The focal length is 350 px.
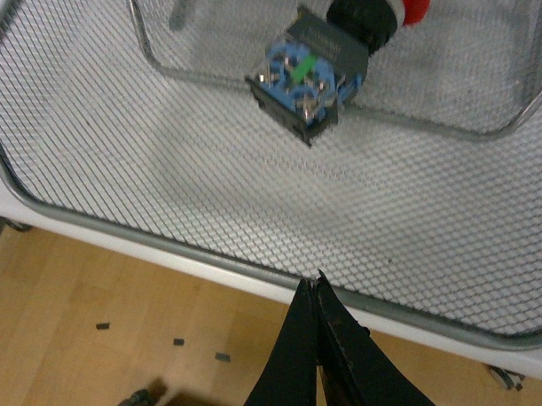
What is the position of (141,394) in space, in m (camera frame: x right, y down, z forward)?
(-0.332, 0.490, 0.888)

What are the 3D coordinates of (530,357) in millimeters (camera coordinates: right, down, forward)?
(145, 86, 195)

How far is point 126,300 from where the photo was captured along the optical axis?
98.4 cm

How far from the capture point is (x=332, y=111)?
148 mm

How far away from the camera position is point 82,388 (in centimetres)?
92.7

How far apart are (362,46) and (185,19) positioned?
0.199 meters

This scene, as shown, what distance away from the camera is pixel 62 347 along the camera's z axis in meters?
0.963

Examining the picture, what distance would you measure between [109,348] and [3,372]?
0.305 meters

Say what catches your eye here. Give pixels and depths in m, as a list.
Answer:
- button (330, 57): 0.142 m

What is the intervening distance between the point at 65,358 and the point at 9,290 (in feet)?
0.899

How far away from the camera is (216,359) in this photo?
3.002 feet

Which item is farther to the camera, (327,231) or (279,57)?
(327,231)

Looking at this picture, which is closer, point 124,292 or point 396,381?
point 396,381

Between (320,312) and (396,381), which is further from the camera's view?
(320,312)

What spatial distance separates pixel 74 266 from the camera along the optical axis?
102.2 cm

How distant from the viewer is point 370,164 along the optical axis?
0.243 metres

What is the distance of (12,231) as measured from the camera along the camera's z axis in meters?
1.069

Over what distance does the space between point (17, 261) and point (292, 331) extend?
4.065 ft
